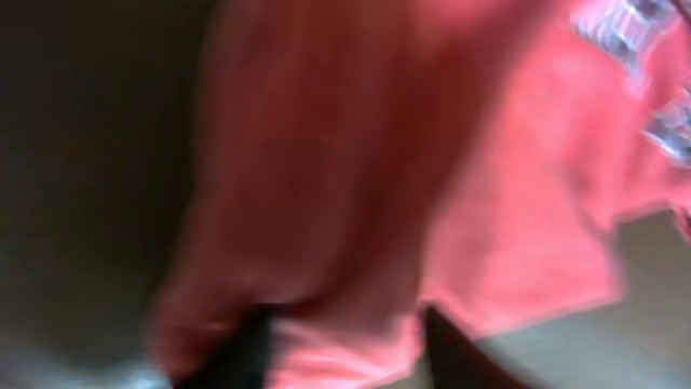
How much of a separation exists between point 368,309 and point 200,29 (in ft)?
0.29

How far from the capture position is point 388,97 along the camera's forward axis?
10.0 centimetres

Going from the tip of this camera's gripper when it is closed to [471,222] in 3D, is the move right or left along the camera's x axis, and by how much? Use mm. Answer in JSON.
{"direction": "right", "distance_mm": 46}

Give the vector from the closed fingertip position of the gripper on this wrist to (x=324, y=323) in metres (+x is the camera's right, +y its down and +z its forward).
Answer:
(-0.006, 0.004, 0.007)

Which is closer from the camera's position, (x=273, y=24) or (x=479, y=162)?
(x=273, y=24)

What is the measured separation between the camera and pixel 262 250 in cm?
9.2

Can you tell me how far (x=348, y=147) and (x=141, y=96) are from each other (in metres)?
0.05

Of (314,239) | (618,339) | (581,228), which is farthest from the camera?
(618,339)

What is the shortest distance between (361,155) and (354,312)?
0.05 metres

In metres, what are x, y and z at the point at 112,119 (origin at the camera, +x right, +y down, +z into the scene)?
(-0.049, -0.016, 0.072)

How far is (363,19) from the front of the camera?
0.09m

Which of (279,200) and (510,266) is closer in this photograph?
(279,200)

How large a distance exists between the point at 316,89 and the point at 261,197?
0.102ft

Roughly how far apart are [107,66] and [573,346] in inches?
9.02

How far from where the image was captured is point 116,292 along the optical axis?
80 mm

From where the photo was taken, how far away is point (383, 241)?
0.362ft

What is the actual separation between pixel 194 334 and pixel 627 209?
0.20m

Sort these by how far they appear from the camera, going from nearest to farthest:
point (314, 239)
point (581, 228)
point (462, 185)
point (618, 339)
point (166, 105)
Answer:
point (166, 105), point (314, 239), point (462, 185), point (581, 228), point (618, 339)

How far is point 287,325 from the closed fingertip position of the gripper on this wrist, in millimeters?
16

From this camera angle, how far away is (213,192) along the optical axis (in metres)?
0.08

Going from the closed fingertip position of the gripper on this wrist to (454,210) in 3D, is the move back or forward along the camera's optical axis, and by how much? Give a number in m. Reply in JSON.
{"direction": "forward", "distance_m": 0.027}

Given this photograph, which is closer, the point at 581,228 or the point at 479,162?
the point at 479,162

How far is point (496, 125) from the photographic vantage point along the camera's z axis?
0.393 ft

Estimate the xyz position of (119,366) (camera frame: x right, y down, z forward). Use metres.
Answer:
(-0.055, 0.041, 0.084)

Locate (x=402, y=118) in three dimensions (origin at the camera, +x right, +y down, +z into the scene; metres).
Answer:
(0.016, -0.023, 0.104)

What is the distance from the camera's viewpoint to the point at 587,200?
15.4cm

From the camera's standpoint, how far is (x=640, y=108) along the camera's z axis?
153 mm
